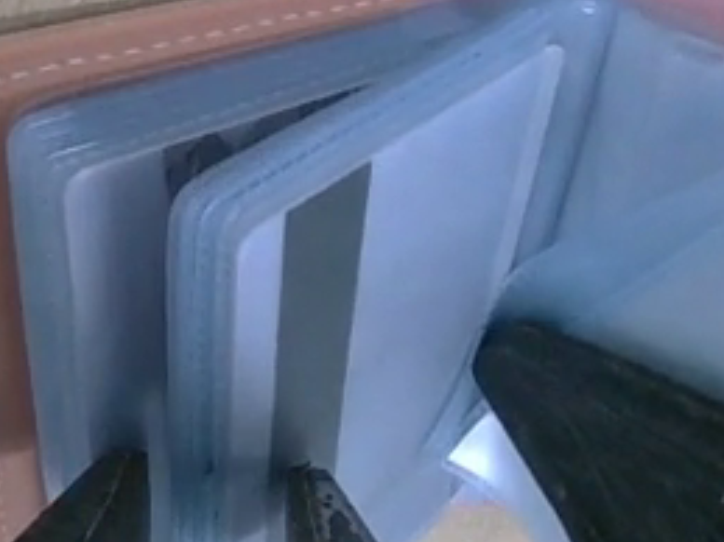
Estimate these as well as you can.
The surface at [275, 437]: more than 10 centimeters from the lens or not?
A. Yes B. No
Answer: A
